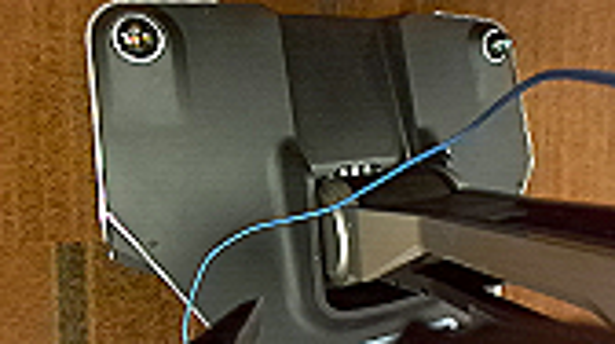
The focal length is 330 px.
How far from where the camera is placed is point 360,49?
1.700 ft

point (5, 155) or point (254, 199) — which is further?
point (5, 155)

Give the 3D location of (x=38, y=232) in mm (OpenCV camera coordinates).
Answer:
(-474, 106, 584)

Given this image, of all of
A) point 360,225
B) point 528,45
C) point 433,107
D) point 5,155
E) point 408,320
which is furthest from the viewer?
point 528,45

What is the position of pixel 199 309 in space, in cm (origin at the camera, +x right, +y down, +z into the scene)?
(-12.0, 15.2, 36.8)

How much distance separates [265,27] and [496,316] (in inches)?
15.61

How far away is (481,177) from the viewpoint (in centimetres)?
52.5

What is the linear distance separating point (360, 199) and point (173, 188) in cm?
21.0

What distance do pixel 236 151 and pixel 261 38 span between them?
15.3 centimetres

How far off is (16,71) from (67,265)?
13.77 inches

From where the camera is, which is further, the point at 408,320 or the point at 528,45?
the point at 528,45

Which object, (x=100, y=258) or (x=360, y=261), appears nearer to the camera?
(x=360, y=261)

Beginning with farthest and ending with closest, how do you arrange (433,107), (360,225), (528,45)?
(528,45) → (433,107) → (360,225)

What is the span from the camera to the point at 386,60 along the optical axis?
52.1 centimetres

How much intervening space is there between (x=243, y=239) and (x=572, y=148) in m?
1.145

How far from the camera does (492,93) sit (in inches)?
21.53

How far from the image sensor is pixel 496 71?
552mm

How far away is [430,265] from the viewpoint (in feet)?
0.957

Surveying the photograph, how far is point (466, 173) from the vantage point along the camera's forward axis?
0.514 m

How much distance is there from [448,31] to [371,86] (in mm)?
157

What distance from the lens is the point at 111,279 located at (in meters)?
0.625

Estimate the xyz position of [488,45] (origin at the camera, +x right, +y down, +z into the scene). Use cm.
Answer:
(29.5, -20.6, 53.9)

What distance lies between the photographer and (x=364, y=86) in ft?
1.660
